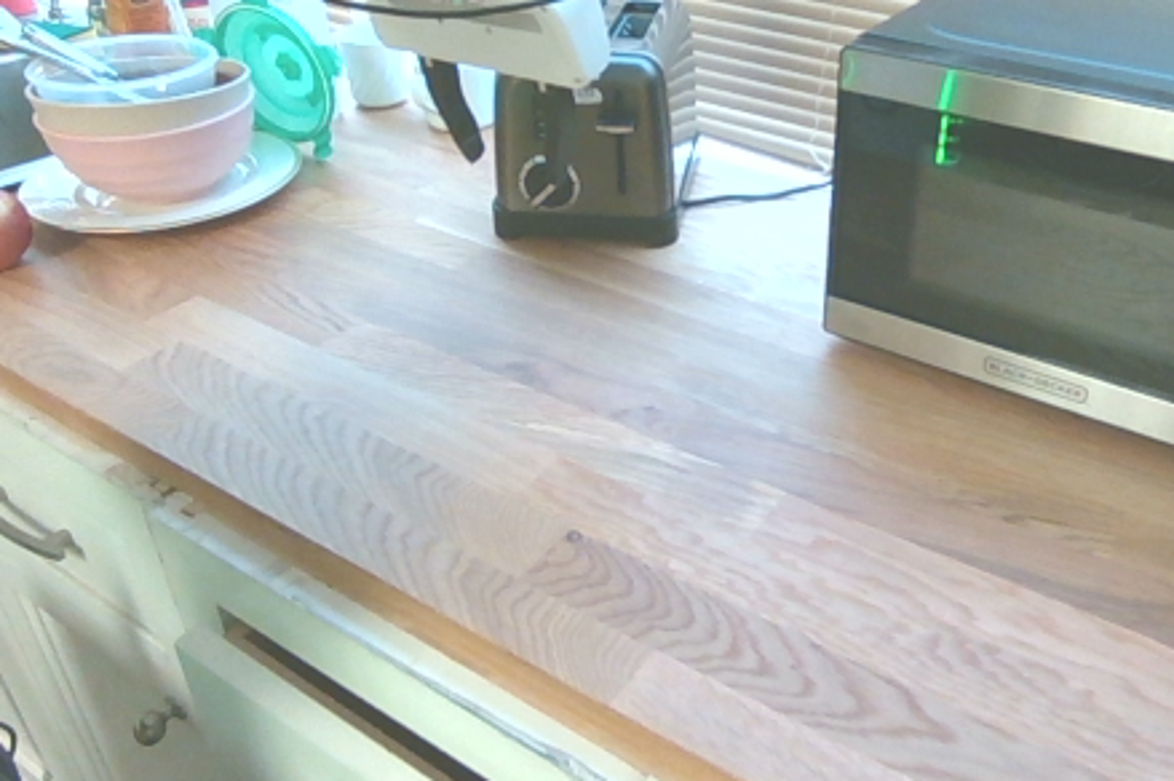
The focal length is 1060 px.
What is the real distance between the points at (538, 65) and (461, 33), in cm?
6.8
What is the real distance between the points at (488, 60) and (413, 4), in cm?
7.0
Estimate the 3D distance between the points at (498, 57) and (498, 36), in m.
0.018
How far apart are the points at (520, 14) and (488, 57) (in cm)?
5.3
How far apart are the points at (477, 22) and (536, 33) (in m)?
0.052
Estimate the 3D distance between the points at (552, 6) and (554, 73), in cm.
5.7
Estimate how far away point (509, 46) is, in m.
0.737
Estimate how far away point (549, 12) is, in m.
0.688
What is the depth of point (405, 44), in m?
0.793
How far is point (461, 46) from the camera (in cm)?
76.2
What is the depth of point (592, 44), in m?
0.714
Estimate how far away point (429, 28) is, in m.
0.768
